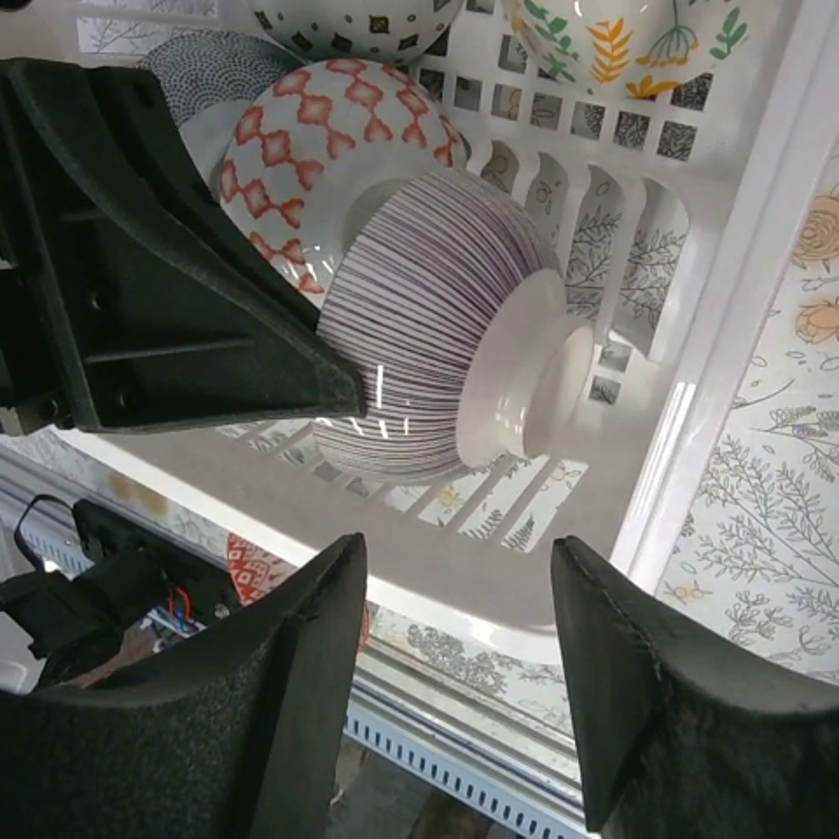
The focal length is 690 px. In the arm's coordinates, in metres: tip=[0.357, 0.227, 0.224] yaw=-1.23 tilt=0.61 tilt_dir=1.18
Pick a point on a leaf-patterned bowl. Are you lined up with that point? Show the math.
Leaf-patterned bowl: at (614, 48)
Where the gripper would land if lowered straight down: (590, 367)
Offset right in the picture ≈ -0.023 m, ignoring height (the point only appears right of the landing spot because of the viewpoint)
Offset up in the picture ≈ 0.094 m
Picture right, in the arm's axes = (cos(yaw), sin(yaw)) = (cos(-1.23), sin(-1.23)) = (0.334, -0.942)
Picture up, in the arm's axes = (-sin(yaw), cos(yaw)) = (0.942, 0.334)
Move = offset right × picture right + offset up × picture up = -0.023 × (0.334, -0.942) + 0.094 × (0.942, 0.334) = (0.081, 0.053) m
Target = tip + move = (0.357, 0.227) + (0.081, 0.053) = (0.438, 0.280) m
Distance to move = √(0.081² + 0.053²) = 0.097 m
Lined up (within 0.02 m)? 0.097 ≥ 0.02, so no
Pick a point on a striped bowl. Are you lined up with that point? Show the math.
Striped bowl: at (471, 353)
Where the gripper would land if lowered straight down: (590, 367)
Offset right in the picture ≈ -0.022 m
Offset up in the picture ≈ 0.015 m
Picture right, in the arm's axes = (cos(yaw), sin(yaw)) = (cos(-1.23), sin(-1.23)) = (0.334, -0.942)
Picture up, in the arm's axes = (-sin(yaw), cos(yaw)) = (0.942, 0.334)
Move = offset right × picture right + offset up × picture up = -0.022 × (0.334, -0.942) + 0.015 × (0.942, 0.334) = (0.007, 0.026) m
Target = tip + move = (0.357, 0.227) + (0.007, 0.026) = (0.364, 0.253) m
Distance to move = √(0.007² + 0.026²) = 0.027 m
Lined up (within 0.02 m)? 0.027 ≥ 0.02, so no
